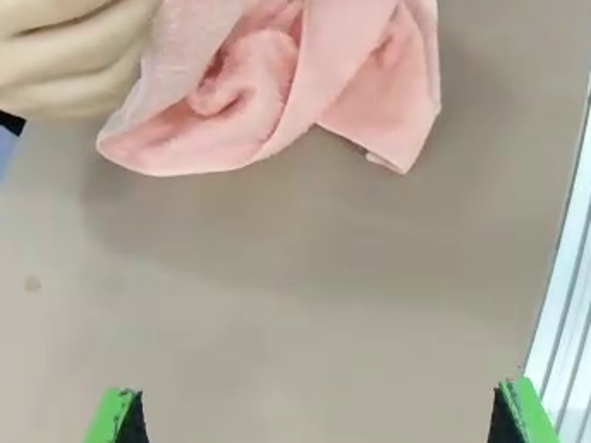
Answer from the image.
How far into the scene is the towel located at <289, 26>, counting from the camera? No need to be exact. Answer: Around 62 cm
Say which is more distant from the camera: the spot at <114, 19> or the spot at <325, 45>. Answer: The spot at <325, 45>
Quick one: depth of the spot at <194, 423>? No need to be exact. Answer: Around 57 cm
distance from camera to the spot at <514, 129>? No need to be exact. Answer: Around 60 cm
